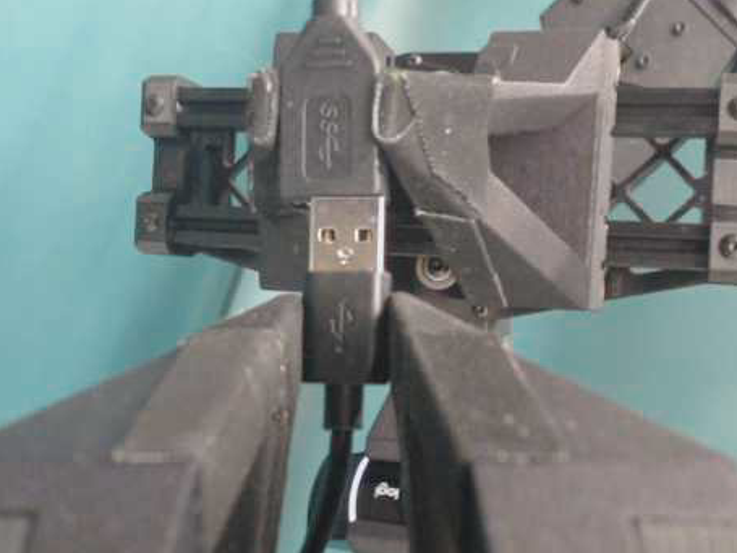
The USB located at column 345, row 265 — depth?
0.165 m
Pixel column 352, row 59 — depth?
0.166 m
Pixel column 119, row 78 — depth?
0.529 m
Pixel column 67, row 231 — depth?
0.500 m
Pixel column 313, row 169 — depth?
0.166 m
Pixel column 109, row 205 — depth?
0.538 m
